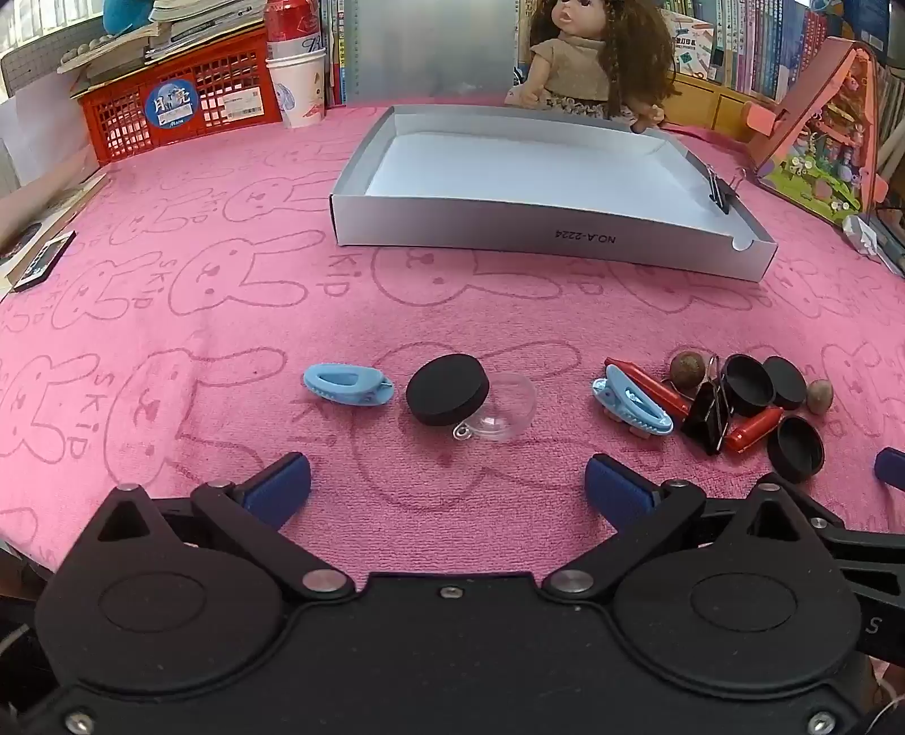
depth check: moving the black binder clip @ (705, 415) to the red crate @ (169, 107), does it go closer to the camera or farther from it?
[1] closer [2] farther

2

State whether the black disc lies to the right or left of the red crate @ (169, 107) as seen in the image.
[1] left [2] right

2

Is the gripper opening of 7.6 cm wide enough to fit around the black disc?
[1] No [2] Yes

2

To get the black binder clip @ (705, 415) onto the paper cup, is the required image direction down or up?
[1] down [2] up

2

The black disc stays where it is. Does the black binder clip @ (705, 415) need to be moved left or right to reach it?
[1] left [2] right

1

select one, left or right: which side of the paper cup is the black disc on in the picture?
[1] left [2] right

2

